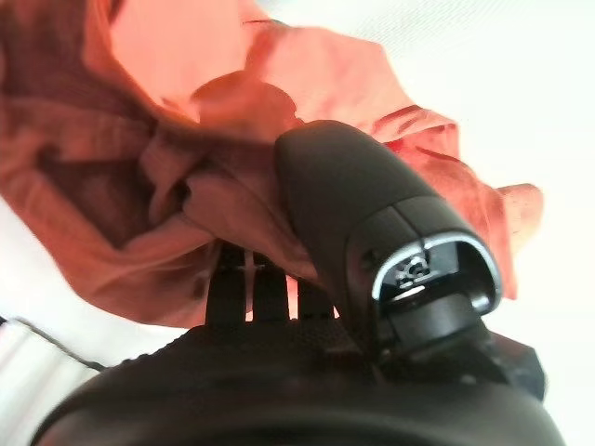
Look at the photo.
- Compare the depth of the spot at x=539, y=173 and the spot at x=445, y=80. Which is farther? Return JSON.
- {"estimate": "spot at x=539, y=173"}
- Which is the more distant of the spot at x=486, y=152 and the spot at x=425, y=32? Return JSON.
- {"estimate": "spot at x=486, y=152"}
- What's the distance to the spot at x=471, y=98 from the camera position? Report lengths in inches. Return JSON.
- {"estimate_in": 7.3}
- What's the distance to the spot at x=538, y=168 from the camera position? Report lengths in inches. Return JSON.
- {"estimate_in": 8.2}
